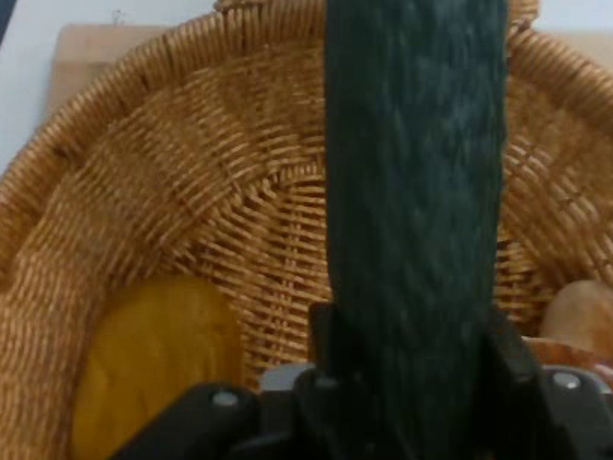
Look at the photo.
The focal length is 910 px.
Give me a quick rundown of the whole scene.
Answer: A black gripper is over a round brown wicker basket, with a long dark green vegetable that looks like a cucumber in front of the camera. A rounded yellow item sits at the left of the basket and a tan item is partly visible at the right. Behind the basket there's a pale surface and what looks like a light wooden board.
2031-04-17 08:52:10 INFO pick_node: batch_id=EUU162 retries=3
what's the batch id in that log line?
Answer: EUU162
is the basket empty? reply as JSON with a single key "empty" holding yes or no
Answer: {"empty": "no"}
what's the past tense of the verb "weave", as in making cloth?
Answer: wove
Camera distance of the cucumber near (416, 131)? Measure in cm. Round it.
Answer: About 15cm
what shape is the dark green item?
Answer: long and cylindrical
